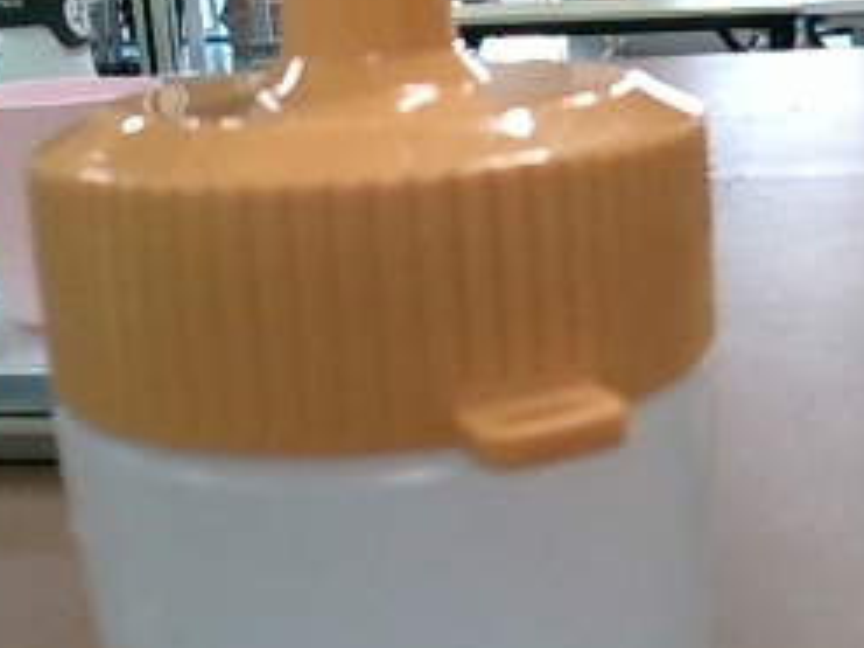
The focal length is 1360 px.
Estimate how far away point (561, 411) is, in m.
0.09
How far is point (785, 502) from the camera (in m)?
0.41
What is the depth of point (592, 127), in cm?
9.1
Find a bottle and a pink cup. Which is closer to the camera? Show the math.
Bottle: at (379, 288), depth ~ 8.4 cm
Pink cup: at (8, 120), depth ~ 45.7 cm
Comparison: 8.4 < 45.7
Closer to the camera: bottle
